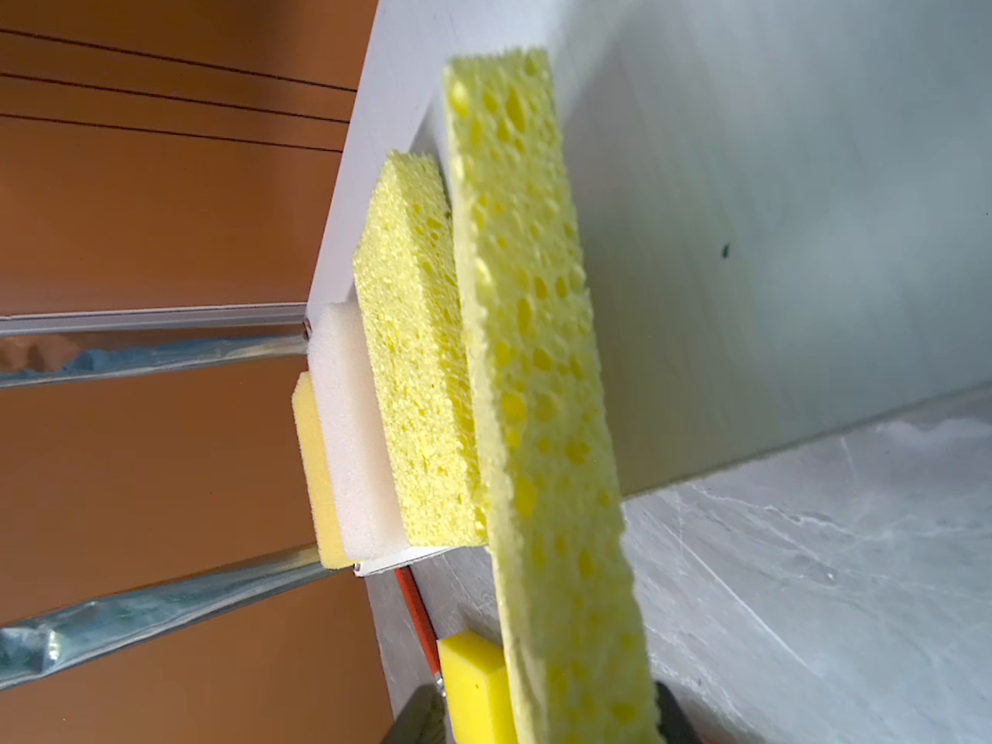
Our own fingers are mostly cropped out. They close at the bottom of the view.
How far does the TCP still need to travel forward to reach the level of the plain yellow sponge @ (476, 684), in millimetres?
161 millimetres

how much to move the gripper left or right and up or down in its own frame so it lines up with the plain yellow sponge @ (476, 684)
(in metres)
Left 0.037 metres / down 0.204 metres

